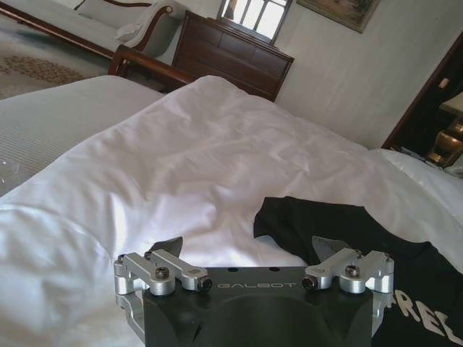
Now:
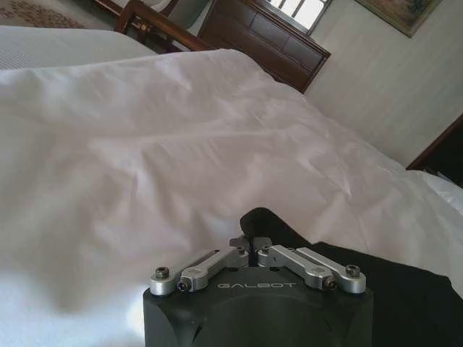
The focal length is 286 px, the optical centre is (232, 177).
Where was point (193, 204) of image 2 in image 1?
[211, 183]
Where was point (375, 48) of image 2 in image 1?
[333, 46]
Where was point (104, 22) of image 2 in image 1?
[86, 61]
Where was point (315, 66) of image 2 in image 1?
[282, 71]
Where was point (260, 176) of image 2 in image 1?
[245, 167]
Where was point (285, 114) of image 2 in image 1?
[258, 123]
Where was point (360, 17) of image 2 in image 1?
[315, 22]
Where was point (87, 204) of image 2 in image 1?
[170, 185]
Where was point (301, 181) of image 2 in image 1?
[272, 167]
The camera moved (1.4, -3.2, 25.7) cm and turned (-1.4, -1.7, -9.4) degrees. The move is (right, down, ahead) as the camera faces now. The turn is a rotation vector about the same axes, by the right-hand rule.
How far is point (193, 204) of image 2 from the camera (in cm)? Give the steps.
Match in image 1: (211, 183)
Lens distortion: small
With the camera's turn undone = (211, 183) rotated by (1.4, 1.7, 9.4) degrees = (219, 173)
Disparity in y = 173 − 204 = -31 px
Pixels from centre = 173 − 177 = -4 px
Depth = (focal length × move down − pixels from centre × move ahead) / disparity = (286 × (-3.2) − (-4) × 25.7) / (-31) = (-915.2 − (-102.8)) / (-31) = -812.4 / (-31) = 26.2 cm
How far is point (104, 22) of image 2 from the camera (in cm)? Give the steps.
Match in image 1: (86, 61)
Lens distortion: small
With the camera's turn undone = (86, 61) rotated by (1.4, 1.7, 9.4) degrees = (116, 33)
Disparity in x = 116 − 104 = 12 px
Pixels from centre = 116 − 232 = -116 px
Depth = (focal length × move right − pixels from centre × move ahead) / disparity = (286 × 1.4 − (-116) × 25.7) / 12 = (400.4 − (-2981.2)) / 12 = 3381.6 / 12 = 281.8 cm
